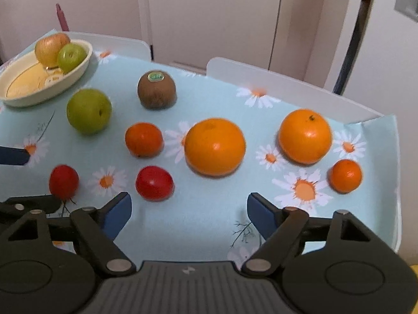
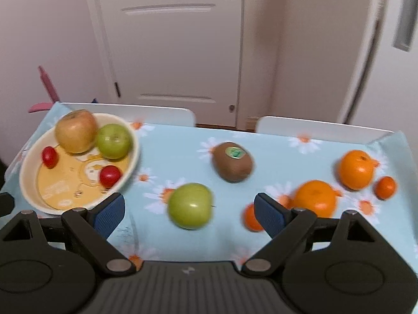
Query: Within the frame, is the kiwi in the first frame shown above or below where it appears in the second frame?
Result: above
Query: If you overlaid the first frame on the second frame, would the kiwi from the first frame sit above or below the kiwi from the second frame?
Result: above
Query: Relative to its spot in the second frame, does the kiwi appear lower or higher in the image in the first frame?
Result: higher
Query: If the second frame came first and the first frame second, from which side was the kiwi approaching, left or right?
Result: right
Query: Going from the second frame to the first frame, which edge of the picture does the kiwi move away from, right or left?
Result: right
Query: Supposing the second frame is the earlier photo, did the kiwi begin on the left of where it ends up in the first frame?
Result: no
